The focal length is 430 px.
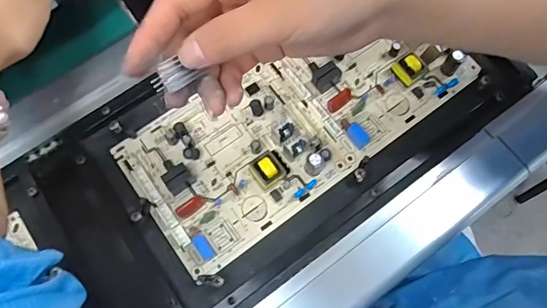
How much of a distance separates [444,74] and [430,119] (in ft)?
0.135

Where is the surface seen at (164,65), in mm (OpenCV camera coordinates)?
(-54, -44, 214)

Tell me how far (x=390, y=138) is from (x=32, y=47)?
0.870ft

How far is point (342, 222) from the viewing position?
33.2 cm

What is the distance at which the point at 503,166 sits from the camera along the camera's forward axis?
34.2cm

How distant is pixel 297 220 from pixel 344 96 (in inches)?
4.16

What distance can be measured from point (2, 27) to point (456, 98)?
1.088ft

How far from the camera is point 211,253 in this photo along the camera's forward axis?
321mm

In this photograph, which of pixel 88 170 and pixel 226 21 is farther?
pixel 88 170

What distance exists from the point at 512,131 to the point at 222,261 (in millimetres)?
244

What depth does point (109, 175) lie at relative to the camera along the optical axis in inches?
13.43

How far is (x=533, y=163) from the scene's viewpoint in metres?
0.332

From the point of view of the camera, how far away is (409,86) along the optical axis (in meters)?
0.359

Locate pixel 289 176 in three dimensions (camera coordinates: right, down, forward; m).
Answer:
(0.013, 0.018, 0.341)

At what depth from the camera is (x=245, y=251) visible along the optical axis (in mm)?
324

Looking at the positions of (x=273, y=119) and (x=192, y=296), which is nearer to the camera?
(x=192, y=296)

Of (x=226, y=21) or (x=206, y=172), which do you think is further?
(x=206, y=172)

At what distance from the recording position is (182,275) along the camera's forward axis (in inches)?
12.52

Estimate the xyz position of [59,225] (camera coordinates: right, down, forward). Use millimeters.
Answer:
(-161, 53, 326)

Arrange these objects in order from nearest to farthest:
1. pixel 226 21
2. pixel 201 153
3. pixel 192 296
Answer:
1. pixel 226 21
2. pixel 192 296
3. pixel 201 153

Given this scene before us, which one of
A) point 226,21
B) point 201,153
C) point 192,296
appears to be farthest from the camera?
point 201,153

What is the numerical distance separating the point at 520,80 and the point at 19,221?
16.29 inches

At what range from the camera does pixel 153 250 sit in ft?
1.057
